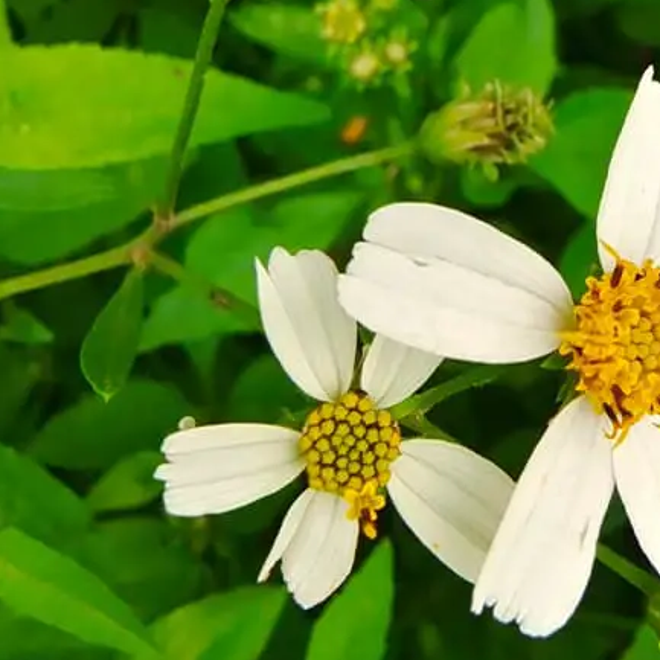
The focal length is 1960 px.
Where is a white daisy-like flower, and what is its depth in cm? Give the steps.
Pixel: (605, 354)
Endpoints: (557, 628), (650, 69)
Size in the image = √((650 - 557)² + (628 - 69)²) = 567 px
True size ≈ 3.5 cm
Distance from the camera = focal length × true size / size in the image = 1960 × 3.5 / 567 = 12.1 cm
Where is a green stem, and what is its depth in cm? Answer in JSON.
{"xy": [194, 89], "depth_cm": 12.2}
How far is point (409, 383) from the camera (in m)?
0.12
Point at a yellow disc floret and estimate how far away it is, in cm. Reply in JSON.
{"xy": [643, 343], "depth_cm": 12.2}
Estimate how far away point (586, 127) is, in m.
0.15
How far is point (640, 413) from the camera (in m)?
0.12
